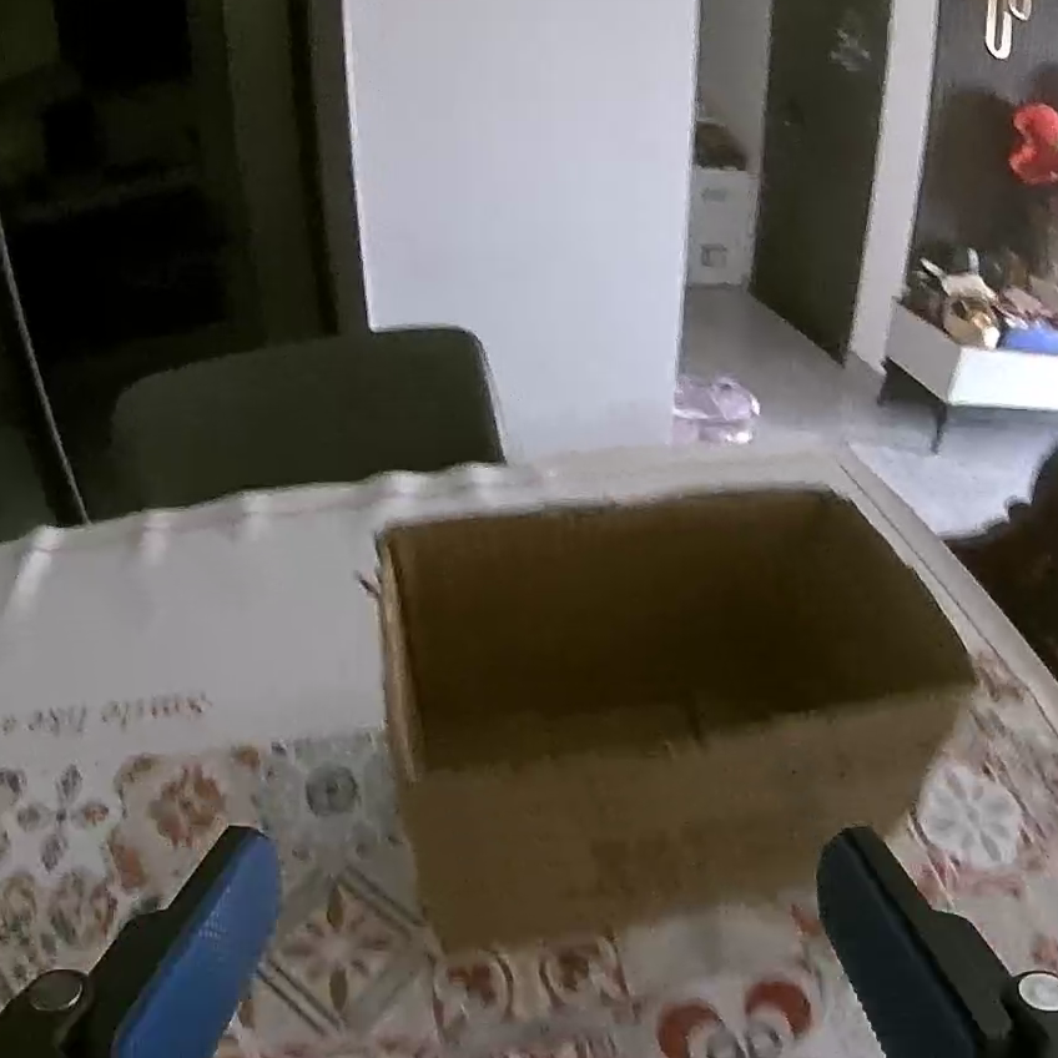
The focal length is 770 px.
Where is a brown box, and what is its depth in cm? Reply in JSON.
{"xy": [636, 708], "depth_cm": 44.9}
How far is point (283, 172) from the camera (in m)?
1.19
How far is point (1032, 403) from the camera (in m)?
2.10
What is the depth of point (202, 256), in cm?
130.1
